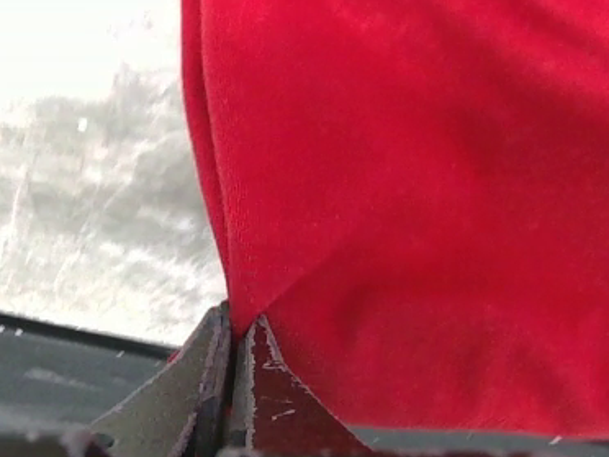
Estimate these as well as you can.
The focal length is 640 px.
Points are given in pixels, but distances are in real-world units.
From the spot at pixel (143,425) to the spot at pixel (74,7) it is 169mm.
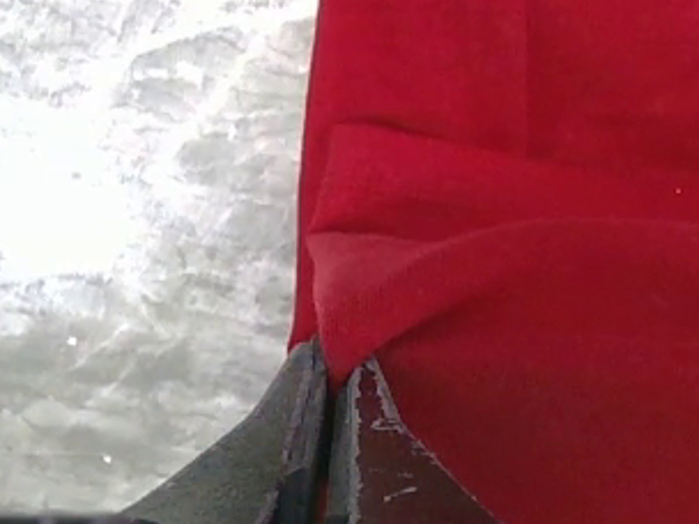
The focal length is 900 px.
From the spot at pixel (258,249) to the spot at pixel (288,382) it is 184mm.
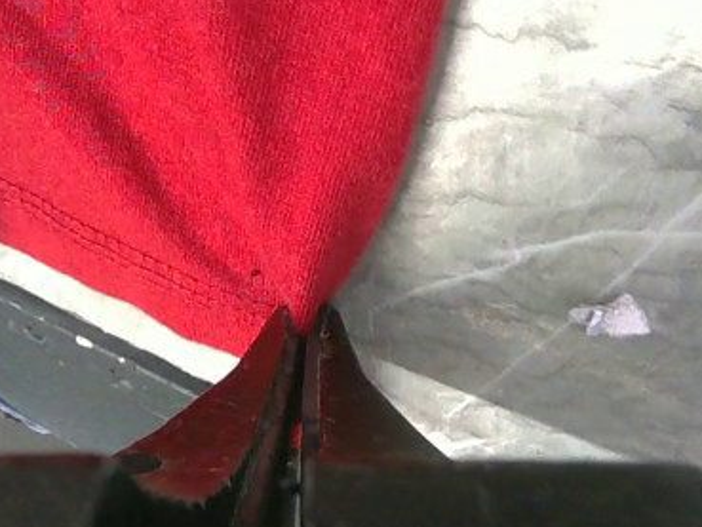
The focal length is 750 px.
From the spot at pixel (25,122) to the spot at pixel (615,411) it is 121mm.
